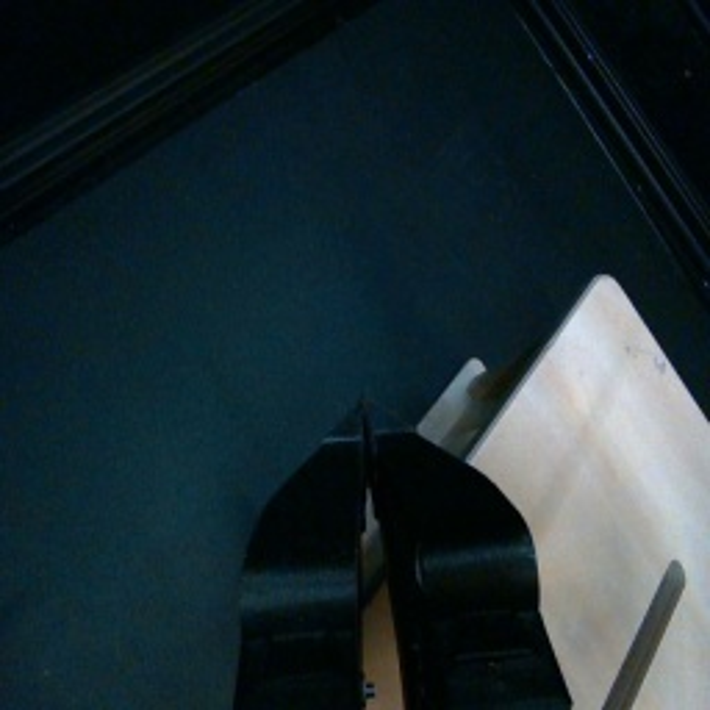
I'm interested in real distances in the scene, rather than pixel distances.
- pixel column 672, row 503 / pixel column 605, row 628 distance: 1.7 inches
- pixel column 605, row 628 depth from viewpoint: 5.2 inches
- dist pixel column 522, row 461 to pixel column 630, row 361: 2.1 inches
